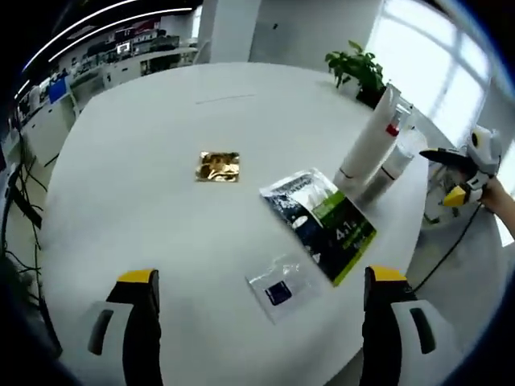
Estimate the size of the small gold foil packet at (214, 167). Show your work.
Real span ≈ 6.5 cm
Endpoints: (197, 167), (239, 167)
Span in pixels = 239 − 197 = 42 px
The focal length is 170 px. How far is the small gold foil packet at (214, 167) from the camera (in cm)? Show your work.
Distance = focal length × real span ÷ span in pixels = 170 × 6.5 ÷ 42 = 26.3 cm
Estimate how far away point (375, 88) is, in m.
0.643
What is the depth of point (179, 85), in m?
0.468
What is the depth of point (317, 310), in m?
0.147
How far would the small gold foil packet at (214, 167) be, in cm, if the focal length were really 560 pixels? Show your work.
Distance = focal length × real span ÷ span in pixels = 560 × 6.5 ÷ 42 = 86.7 cm
